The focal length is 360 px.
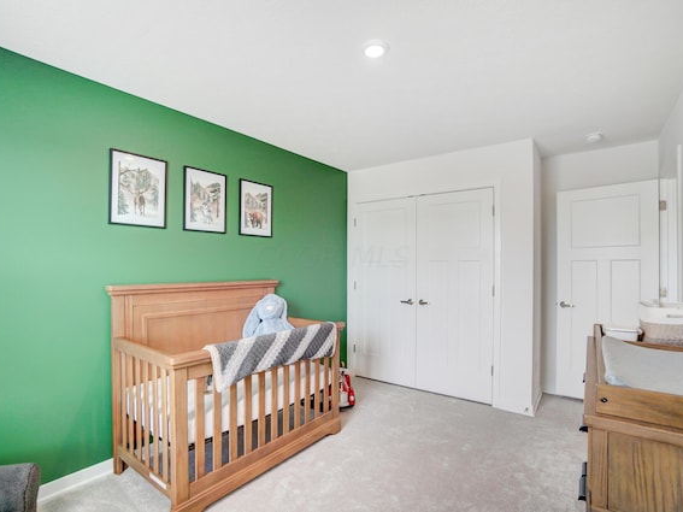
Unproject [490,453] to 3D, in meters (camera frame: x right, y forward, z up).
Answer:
(0.95, 2.32, -1.27)

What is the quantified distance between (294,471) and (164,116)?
2.36m

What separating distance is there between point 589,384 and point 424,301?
7.93 ft

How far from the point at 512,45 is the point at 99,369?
2.75 metres

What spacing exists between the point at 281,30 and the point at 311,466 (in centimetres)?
233

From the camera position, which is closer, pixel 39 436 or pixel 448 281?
pixel 39 436

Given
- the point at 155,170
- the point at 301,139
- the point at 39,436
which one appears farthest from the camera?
the point at 301,139

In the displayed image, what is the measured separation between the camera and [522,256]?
297 cm

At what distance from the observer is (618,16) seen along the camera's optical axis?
1.49 meters

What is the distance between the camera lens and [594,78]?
1994mm

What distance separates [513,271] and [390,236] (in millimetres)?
1207

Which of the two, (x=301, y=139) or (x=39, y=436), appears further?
(x=301, y=139)

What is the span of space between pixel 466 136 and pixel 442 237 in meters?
0.93

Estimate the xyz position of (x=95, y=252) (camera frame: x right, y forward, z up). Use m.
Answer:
(-1.40, 1.99, 0.02)

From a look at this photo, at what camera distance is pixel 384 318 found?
3.76 metres

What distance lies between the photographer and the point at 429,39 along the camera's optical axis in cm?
164

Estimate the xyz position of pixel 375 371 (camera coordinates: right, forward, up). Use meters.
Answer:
(0.35, 3.82, -1.23)

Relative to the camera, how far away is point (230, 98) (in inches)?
87.3

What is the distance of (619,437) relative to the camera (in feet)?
2.83

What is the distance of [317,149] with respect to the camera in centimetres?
325

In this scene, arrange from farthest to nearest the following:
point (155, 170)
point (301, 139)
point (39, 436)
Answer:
point (301, 139), point (155, 170), point (39, 436)

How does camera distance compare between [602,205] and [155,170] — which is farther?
[602,205]

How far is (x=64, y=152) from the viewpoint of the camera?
6.19ft
